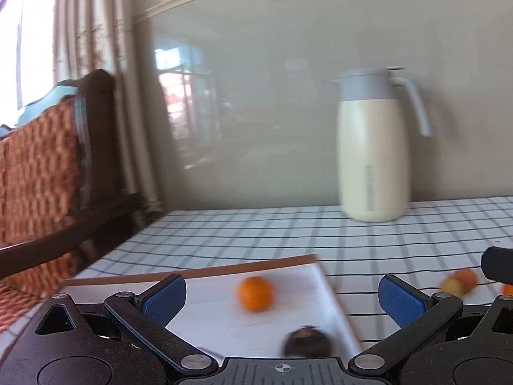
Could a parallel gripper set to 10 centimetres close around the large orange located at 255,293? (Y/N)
Y
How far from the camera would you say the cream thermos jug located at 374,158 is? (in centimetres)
Its depth is about 48.4 centimetres.
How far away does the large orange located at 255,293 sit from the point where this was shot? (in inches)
Roughly 11.9 inches from the viewpoint.
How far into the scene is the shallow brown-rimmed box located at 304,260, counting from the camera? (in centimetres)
Roughly 33.1 centimetres.
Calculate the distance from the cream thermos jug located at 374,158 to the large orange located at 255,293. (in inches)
Around 12.3 inches, point to point.
